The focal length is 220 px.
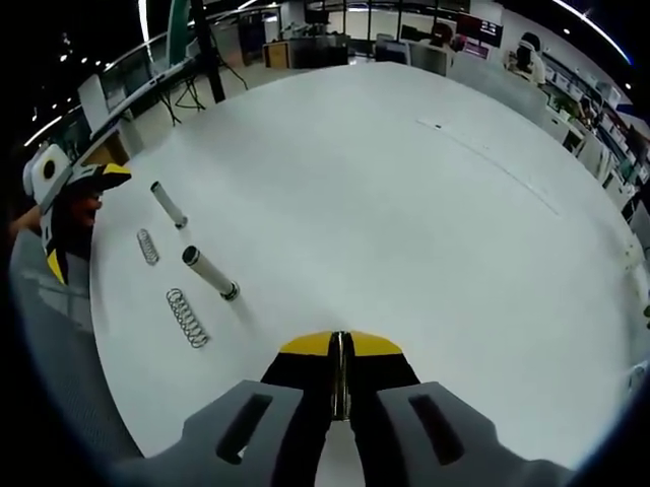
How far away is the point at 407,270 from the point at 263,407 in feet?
0.450

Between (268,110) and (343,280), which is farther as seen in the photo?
(268,110)

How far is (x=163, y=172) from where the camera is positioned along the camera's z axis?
0.856 ft

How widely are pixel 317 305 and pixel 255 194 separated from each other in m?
0.135

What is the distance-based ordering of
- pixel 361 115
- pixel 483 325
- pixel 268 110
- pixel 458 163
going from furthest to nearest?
pixel 268 110, pixel 361 115, pixel 458 163, pixel 483 325

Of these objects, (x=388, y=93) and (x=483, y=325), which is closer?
(x=483, y=325)

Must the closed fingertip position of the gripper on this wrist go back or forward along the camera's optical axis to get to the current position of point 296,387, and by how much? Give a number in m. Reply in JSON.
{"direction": "back", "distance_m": 0.059}

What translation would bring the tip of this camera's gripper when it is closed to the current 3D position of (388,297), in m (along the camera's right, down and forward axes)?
(0.036, -0.021, 0.021)

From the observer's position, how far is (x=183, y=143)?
31.6 centimetres

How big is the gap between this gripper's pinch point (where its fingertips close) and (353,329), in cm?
1.3

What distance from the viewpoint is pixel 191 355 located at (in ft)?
0.392

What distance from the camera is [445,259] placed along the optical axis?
162 millimetres

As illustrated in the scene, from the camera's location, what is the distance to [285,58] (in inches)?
132.13

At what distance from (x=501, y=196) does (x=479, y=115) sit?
0.365 m

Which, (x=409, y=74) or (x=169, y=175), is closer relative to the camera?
(x=169, y=175)

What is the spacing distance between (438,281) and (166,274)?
242mm

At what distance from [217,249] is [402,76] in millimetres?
760

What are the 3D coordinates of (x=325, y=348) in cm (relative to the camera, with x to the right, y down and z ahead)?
(-0.3, 5.0, 9.0)

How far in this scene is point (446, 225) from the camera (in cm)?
18.3

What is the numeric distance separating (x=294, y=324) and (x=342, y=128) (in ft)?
0.904

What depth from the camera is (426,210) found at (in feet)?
0.634

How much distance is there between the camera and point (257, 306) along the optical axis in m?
0.144

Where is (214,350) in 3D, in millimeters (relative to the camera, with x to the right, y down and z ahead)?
(-85, 80, 124)

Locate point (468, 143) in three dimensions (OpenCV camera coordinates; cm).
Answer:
(22.9, -16.3, 28.4)

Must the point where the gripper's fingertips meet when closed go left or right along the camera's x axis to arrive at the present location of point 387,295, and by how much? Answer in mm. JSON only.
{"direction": "right", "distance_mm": 35}

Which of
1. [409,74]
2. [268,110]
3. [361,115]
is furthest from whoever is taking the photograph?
[409,74]

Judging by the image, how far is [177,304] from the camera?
5.59 inches
